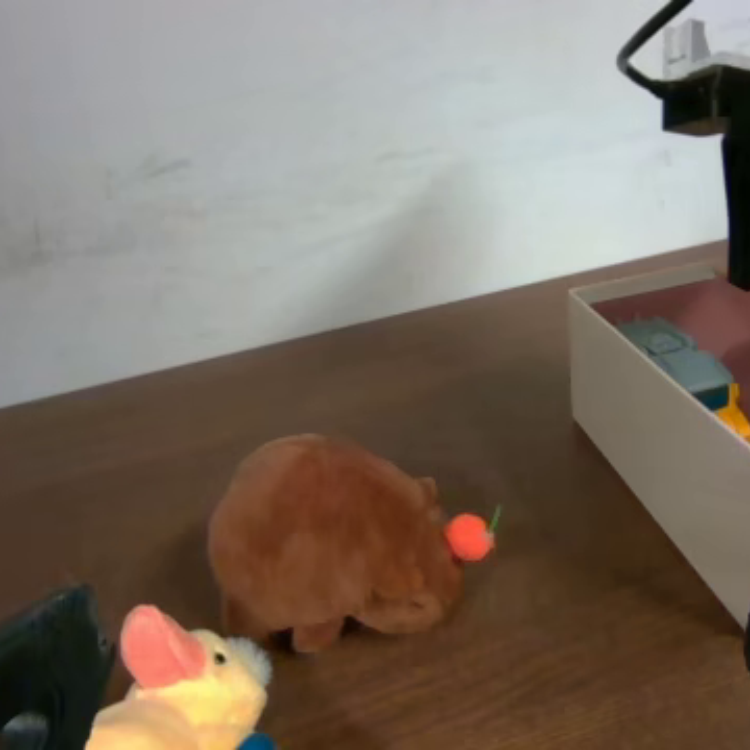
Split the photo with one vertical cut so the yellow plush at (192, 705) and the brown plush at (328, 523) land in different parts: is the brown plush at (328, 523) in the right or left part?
right

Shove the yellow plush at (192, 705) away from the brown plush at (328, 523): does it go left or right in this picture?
left

